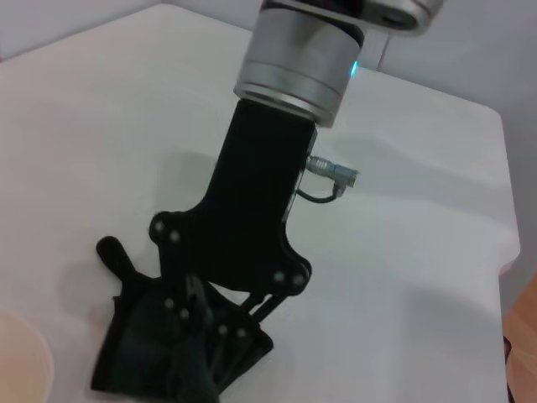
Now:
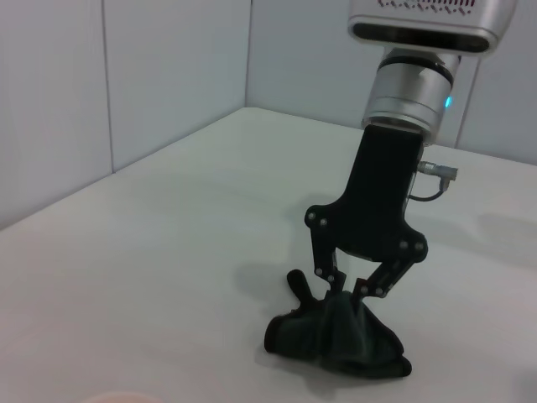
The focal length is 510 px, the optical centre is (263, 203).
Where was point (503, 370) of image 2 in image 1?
[394, 288]
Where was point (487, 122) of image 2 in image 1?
[411, 45]
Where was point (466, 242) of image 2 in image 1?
[376, 164]
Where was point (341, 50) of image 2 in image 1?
out of view
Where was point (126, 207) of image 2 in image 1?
[12, 102]
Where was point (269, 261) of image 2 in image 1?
[173, 172]
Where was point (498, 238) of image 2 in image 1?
[406, 162]
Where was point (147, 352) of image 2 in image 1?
[24, 261]
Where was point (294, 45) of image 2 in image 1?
out of view
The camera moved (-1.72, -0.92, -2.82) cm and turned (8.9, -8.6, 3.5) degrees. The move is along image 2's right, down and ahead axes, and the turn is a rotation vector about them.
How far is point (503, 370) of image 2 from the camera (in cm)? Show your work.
Match in image 1: (394, 288)
Lens distortion: small
Without the rotation = (394, 288) rotated by (-8.9, 8.6, -3.5) degrees = (495, 368)
Disparity in x = 495 - 503 = -8 px, too small to triangulate
Depth ≈ 41.2 cm
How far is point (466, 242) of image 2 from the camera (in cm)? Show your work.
Match in image 1: (376, 164)
Lens distortion: small
Without the rotation = (376, 164) rotated by (-8.9, 8.6, -3.5) degrees = (459, 234)
Disparity in y = 234 - 242 = -8 px, too small to triangulate
Depth ≈ 59.1 cm
